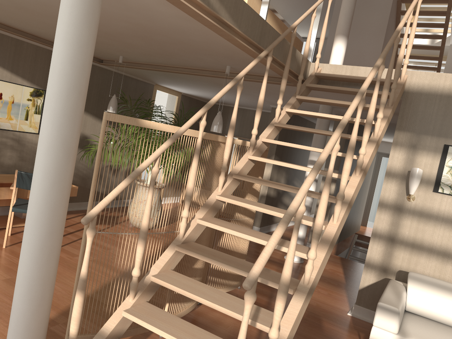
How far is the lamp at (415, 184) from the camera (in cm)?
398.6
